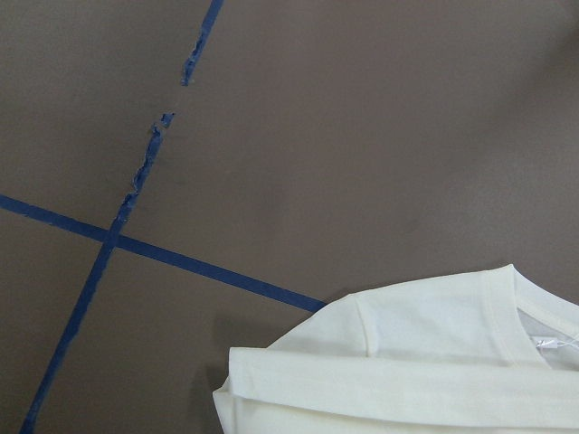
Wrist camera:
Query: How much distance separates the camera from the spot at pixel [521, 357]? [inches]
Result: approx. 12.4 inches
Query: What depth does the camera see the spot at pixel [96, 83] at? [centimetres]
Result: approx. 35.9 centimetres
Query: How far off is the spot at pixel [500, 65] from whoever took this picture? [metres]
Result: approx. 0.385 metres
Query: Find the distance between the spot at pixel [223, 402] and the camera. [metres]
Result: approx. 0.294 metres
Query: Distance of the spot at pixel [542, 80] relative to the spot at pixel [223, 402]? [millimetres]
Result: approx. 387 millimetres
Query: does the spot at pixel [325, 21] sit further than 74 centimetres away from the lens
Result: nope
